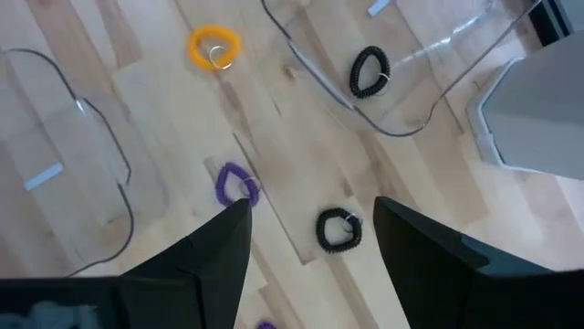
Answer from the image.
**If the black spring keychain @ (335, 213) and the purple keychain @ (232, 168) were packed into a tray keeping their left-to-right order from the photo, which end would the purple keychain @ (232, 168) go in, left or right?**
Left.

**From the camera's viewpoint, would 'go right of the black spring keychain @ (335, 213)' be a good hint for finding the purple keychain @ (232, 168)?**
No.

